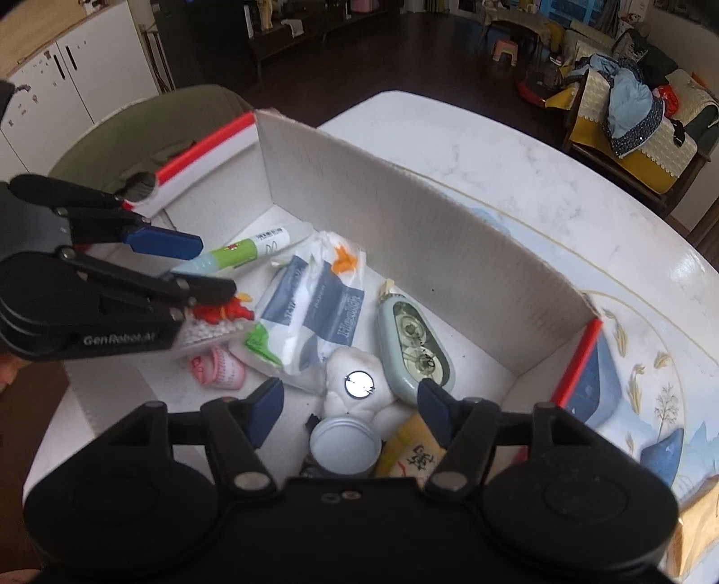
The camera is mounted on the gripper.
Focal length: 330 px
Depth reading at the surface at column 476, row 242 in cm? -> It's roughly 17.8cm from the lens.
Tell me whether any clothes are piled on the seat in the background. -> Yes, there are clothes piled on the seat in the background.
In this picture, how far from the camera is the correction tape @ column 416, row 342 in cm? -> About 22.3cm from the camera.
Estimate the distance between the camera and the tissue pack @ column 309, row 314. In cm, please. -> Around 22.1cm.
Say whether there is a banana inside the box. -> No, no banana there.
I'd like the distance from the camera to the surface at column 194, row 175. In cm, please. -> That's 21.4cm.
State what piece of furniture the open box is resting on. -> The open box is resting on a table with a white marble-look surface.
